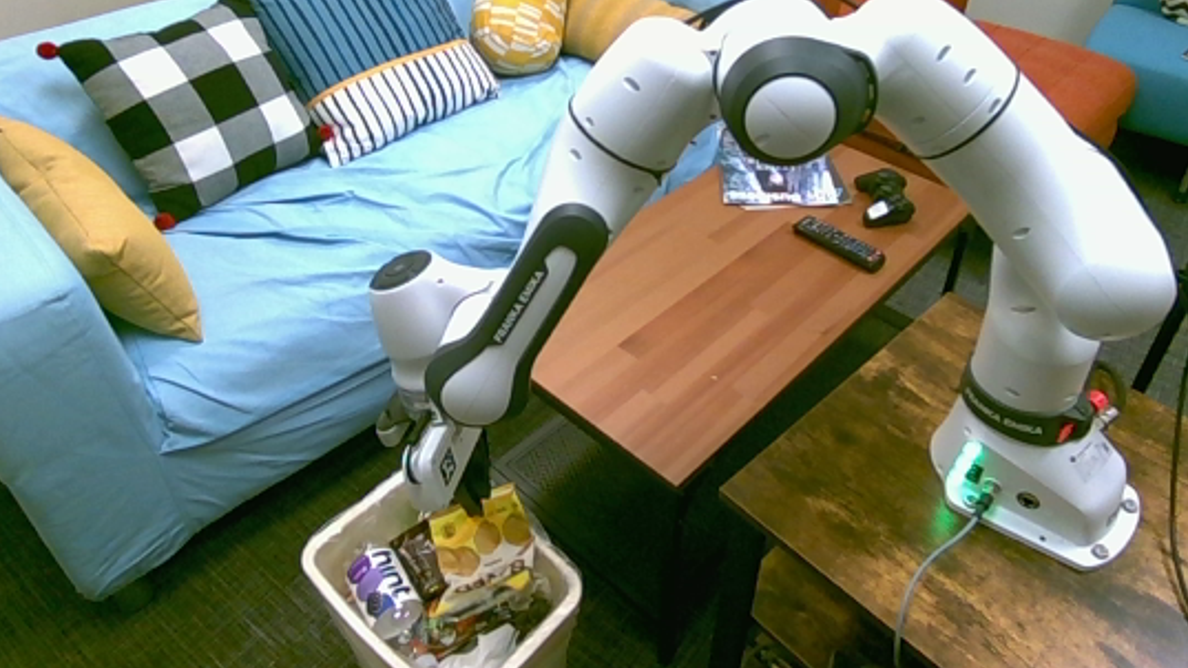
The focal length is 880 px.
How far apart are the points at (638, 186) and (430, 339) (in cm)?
27.8
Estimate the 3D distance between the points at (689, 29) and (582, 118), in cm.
12.1
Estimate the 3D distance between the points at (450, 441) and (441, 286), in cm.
18.8
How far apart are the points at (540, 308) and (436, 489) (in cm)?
26.6
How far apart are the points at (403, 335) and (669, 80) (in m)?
0.378
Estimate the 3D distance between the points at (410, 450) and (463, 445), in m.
0.094
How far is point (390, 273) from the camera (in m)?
0.892
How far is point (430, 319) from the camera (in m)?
0.886
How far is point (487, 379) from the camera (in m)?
0.808
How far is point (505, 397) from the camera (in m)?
0.817
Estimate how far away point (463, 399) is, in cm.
81.8
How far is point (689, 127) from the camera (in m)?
0.785
